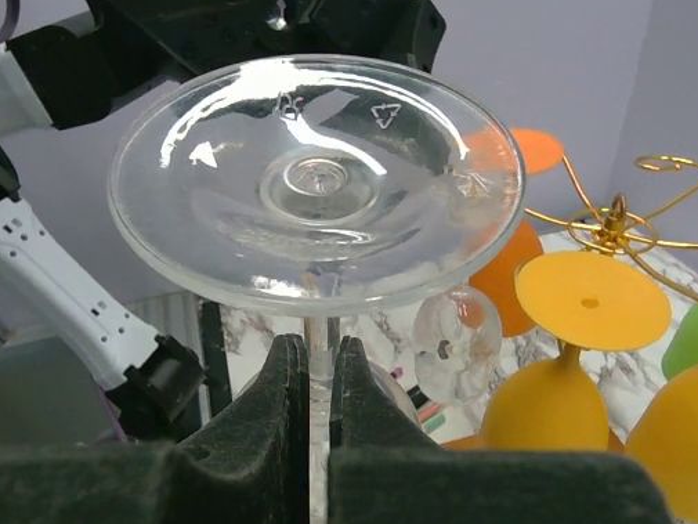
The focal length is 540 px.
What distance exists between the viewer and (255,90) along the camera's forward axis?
10.9cm

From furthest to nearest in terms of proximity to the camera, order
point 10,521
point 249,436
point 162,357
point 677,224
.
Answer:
1. point 677,224
2. point 162,357
3. point 249,436
4. point 10,521

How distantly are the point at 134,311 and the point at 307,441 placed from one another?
0.802 metres

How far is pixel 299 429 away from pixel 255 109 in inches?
2.43

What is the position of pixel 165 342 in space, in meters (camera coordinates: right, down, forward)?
(-0.188, 0.082, 0.550)

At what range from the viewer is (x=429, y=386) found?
438 mm

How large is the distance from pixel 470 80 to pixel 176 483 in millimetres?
825

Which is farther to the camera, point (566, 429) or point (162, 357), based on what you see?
point (162, 357)

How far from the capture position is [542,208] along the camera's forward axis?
0.972 m

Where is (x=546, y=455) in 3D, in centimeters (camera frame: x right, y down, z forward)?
(1.2, 1.2, 3.2)

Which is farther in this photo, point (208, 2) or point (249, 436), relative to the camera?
point (208, 2)

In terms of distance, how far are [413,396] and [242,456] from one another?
1.972 feet

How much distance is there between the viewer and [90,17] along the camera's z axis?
0.310 meters

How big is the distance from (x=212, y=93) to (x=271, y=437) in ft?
0.217

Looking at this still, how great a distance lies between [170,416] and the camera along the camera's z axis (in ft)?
1.727

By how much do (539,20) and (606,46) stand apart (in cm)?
13.3

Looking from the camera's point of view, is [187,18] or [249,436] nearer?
[249,436]

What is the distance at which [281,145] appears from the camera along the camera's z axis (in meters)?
0.105

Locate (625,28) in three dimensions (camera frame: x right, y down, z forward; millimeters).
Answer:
(415, -351, 816)

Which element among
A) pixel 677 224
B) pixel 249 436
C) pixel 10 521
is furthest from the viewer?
pixel 677 224

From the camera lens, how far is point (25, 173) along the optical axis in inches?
27.03

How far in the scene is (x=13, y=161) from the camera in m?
0.674

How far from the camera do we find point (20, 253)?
478mm
